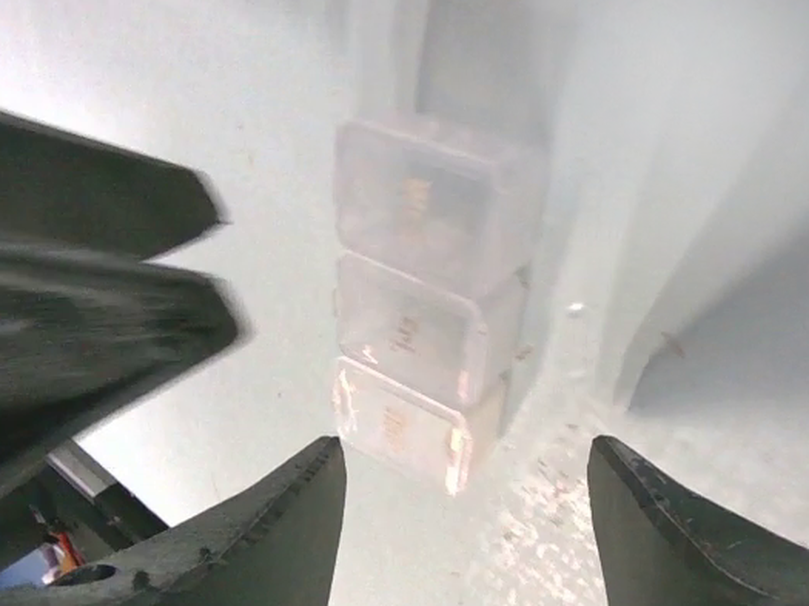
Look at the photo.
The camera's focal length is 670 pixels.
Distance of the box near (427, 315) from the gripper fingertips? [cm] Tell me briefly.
Around 3.1 cm to the box near (427, 315).
